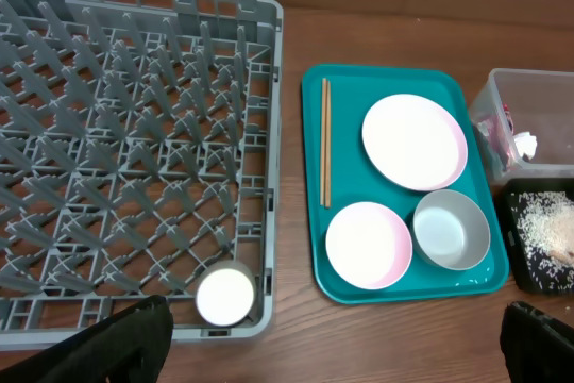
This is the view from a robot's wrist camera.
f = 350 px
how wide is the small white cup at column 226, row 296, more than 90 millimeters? Nope.
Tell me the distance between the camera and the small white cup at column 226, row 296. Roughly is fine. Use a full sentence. The distance between the lens and the small white cup at column 226, row 296 is 347 millimeters.
